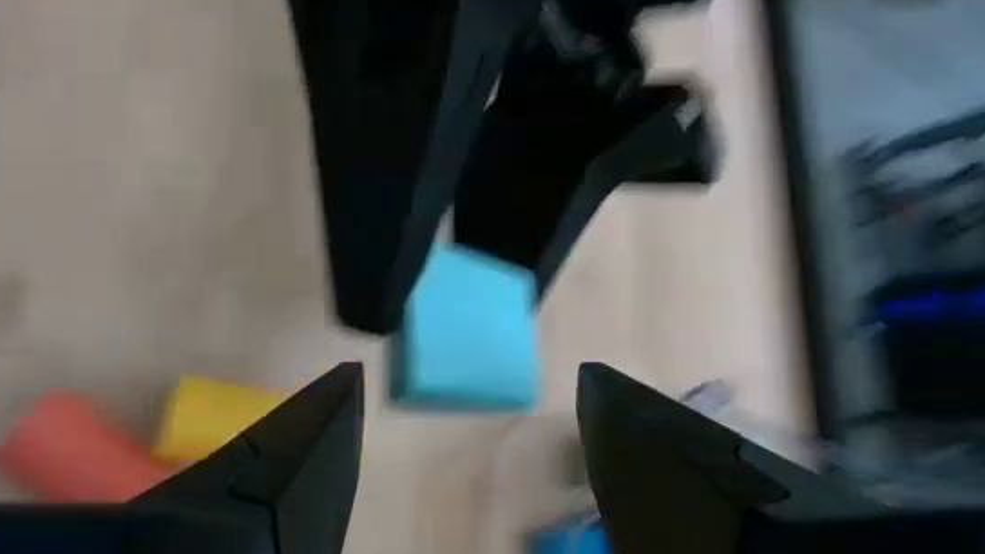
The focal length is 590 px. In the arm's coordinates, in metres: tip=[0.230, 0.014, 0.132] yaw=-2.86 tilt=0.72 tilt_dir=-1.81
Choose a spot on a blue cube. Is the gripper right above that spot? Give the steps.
Blue cube: pixel (466, 359)
Going straight down, the gripper lands at: (473, 382)
Offset right in the picture: about -0.002 m
Offset up in the picture: about 0.004 m
Picture right, in the arm's axes = (cos(yaw), sin(yaw)) = (cos(-2.86), sin(-2.86)) = (-0.961, -0.278)
Picture up, in the arm's axes = (-sin(yaw), cos(yaw)) = (0.278, -0.961)
Move = offset right * picture right + offset up * picture up = -0.002 * (-0.961, -0.278) + 0.004 * (0.278, -0.961) = (0.003, -0.003) m
Target = tip + move = (0.230, 0.014) + (0.003, -0.003) = (0.233, 0.011) m
Distance to move = sqrt(0.003^2 + (-0.003)^2) = 0.004 m
Lined up (within 0.02 m)? 0.004 < 0.02, so yes
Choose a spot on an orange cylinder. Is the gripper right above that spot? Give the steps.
Orange cylinder: pixel (67, 457)
Going straight down, the gripper lands at: (473, 382)
Offset right in the picture: about -0.077 m
Offset up in the picture: about -0.016 m
Picture right, in the arm's axes = (cos(yaw), sin(yaw)) = (cos(-2.86), sin(-2.86)) = (-0.961, -0.278)
Picture up, in the arm's axes = (-sin(yaw), cos(yaw)) = (0.278, -0.961)
Move = offset right * picture right + offset up * picture up = -0.077 * (-0.961, -0.278) + (-0.016) * (0.278, -0.961) = (0.070, 0.037) m
Target = tip + move = (0.230, 0.014) + (0.070, 0.037) = (0.300, 0.051) m
Distance to move = sqrt(0.070^2 + 0.037^2) = 0.079 m
Lined up (within 0.02 m)? 0.079 >= 0.02, so no
